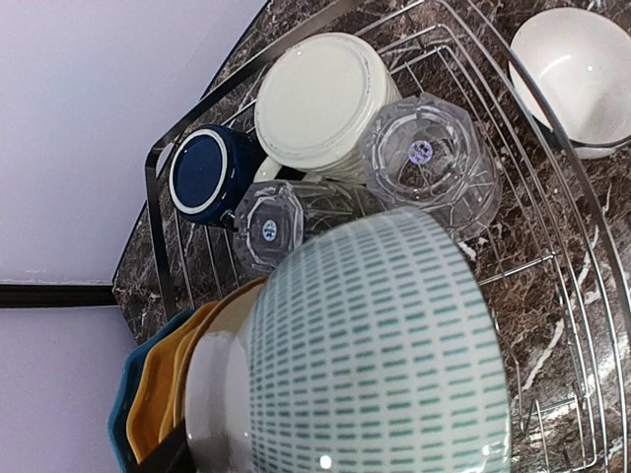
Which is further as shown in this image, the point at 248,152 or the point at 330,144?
the point at 248,152

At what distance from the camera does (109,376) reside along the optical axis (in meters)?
0.45

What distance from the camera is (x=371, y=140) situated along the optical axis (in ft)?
0.58

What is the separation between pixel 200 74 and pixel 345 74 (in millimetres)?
336

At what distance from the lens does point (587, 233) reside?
0.20 metres

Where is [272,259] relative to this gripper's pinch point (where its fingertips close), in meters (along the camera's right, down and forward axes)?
(-0.024, -0.040, 0.116)

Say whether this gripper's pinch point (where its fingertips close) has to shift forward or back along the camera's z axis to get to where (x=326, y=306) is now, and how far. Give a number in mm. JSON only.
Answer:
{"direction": "back", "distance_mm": 32}

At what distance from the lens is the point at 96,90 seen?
0.35 meters

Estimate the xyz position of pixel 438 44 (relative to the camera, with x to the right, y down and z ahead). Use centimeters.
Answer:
(12.5, -18.4, 27.0)

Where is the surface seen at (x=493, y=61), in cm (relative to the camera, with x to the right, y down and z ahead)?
(16.6, -15.7, 24.2)

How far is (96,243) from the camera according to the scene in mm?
506

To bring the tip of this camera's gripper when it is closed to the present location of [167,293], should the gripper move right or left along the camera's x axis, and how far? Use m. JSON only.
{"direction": "left", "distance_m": 0.125}

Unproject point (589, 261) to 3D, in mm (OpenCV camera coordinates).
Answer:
(214, 18, 195)

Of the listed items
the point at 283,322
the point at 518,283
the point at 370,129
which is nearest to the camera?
the point at 283,322

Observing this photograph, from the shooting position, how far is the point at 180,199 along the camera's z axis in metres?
0.27

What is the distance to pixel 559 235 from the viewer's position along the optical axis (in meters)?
0.21

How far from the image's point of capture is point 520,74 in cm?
14.1

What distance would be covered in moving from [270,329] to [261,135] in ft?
0.61

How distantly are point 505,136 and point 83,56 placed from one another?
0.47 meters

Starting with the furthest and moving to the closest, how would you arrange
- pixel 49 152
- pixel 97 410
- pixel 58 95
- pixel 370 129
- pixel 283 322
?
pixel 97 410 > pixel 49 152 > pixel 58 95 > pixel 370 129 > pixel 283 322

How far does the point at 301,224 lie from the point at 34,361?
1.606 feet

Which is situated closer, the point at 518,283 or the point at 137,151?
the point at 518,283

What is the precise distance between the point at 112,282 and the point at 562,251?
690 mm

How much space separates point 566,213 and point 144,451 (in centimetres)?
33.1

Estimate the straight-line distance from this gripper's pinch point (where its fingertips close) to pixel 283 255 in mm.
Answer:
121

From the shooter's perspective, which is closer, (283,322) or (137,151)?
(283,322)

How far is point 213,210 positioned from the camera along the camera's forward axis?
0.818 feet
